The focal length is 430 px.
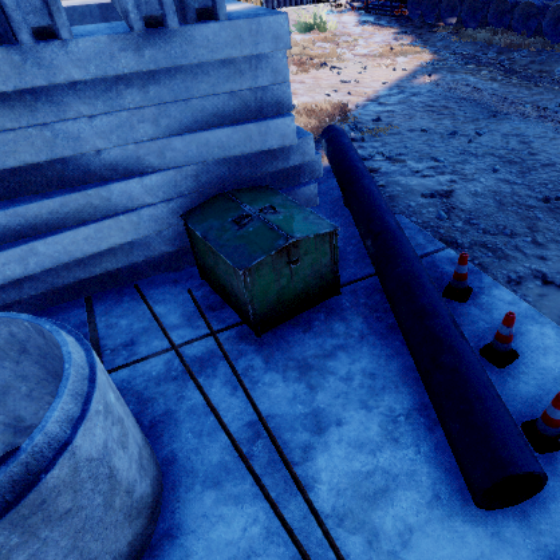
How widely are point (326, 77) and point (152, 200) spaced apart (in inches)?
369

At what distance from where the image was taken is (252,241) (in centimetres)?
403

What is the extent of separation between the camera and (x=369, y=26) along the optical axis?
19649 mm

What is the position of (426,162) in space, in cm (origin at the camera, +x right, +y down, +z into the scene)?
(246, -193, 703)

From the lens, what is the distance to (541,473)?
235 centimetres

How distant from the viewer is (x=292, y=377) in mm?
3787

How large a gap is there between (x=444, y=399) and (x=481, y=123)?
7.37 meters

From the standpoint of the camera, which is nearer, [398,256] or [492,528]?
[492,528]

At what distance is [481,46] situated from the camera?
14.2m

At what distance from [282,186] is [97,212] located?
2.09 meters

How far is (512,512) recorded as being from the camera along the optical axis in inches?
101

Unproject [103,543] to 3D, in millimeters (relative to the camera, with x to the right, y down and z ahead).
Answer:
(-963, 1469, 2417)

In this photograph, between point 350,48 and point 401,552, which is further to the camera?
point 350,48

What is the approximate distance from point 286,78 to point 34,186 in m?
2.70

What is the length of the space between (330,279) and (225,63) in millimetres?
2321

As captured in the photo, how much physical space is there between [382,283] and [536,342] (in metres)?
1.57

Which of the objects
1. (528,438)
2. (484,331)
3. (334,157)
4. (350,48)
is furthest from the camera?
(350,48)

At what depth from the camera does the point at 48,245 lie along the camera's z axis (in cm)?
453

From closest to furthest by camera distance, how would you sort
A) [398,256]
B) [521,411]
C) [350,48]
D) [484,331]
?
[521,411], [484,331], [398,256], [350,48]

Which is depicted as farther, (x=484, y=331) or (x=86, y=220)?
(x=86, y=220)

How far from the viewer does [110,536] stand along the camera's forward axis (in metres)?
2.46

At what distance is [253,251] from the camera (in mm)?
3920

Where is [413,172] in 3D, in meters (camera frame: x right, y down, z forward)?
(2.17, -1.71, 6.81)
